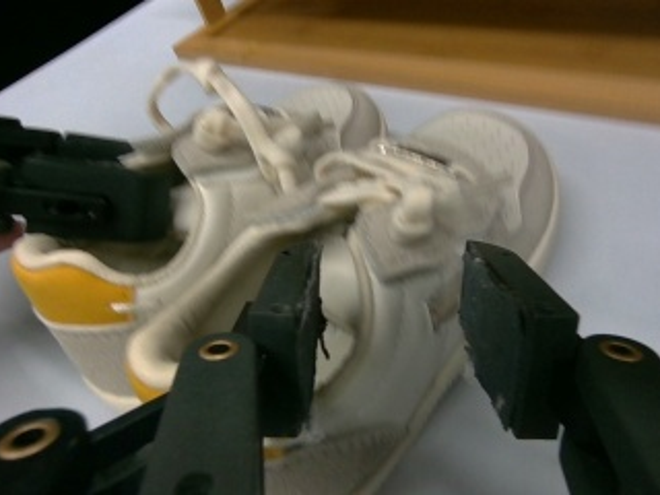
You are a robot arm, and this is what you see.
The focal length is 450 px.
camera depth of point x=372, y=421 = 107 millimeters
camera depth of point x=85, y=102 = 352 millimeters
camera depth of point x=211, y=188 = 127 millimeters
camera depth of point x=223, y=289 = 98 millimeters
camera depth of point x=605, y=34 = 230 millimeters
camera depth of point x=227, y=291 = 99 millimeters
point x=133, y=450 camera distance = 64 millimeters
true distance point x=227, y=291 to point x=85, y=102 = 326 millimeters
